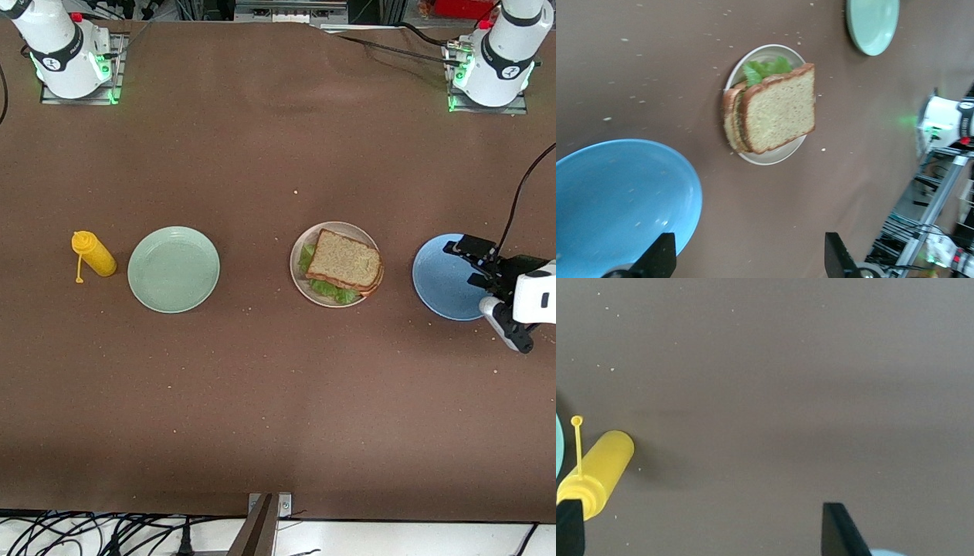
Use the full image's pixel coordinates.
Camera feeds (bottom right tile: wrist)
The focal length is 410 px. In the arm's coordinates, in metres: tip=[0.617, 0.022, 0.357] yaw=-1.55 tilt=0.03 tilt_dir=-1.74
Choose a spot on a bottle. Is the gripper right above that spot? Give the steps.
Bottle: pixel (597, 472)
Spot straight below the gripper: (714, 376)
Gap right in the picture ≈ -0.116 m
Gap up in the picture ≈ -0.076 m
Picture right, in the arm's axes = (cos(yaw), sin(yaw)) = (cos(-1.55), sin(-1.55)) = (0.021, -1.000)
Picture up, in the arm's axes = (-sin(yaw), cos(yaw)) = (1.000, 0.021)
Move = gap right · picture right + gap up · picture up = -0.116 · (0.021, -1.000) + (-0.076) · (1.000, 0.021) = (-0.078, 0.114) m
Goal = tip + move = (0.617, 0.022) + (-0.078, 0.114) = (0.539, 0.136) m
Distance to move = √((-0.078)² + 0.114²) = 0.138 m
Lined up (within 0.02 m)? 0.138 ≥ 0.02, so no
